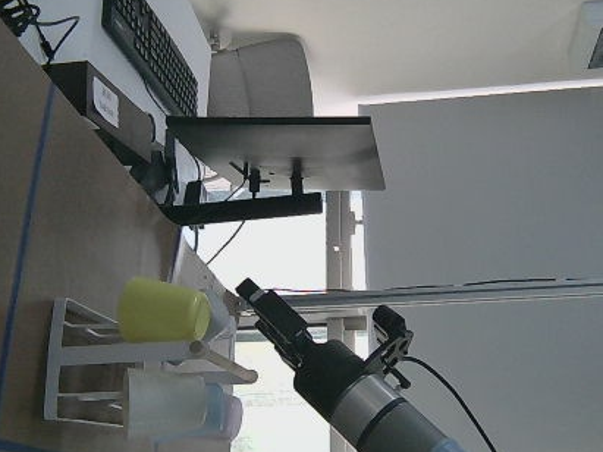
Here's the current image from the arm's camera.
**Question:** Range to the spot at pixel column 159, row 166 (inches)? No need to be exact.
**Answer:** 50 inches.

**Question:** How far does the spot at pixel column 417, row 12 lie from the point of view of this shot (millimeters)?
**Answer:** 2484 millimeters.

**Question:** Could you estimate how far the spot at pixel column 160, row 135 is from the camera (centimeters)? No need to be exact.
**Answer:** 139 centimeters.

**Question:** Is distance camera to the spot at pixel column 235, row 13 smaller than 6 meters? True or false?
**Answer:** True.

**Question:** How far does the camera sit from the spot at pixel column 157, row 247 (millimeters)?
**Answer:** 1078 millimeters.

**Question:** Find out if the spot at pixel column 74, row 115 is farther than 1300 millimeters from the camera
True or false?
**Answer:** False.

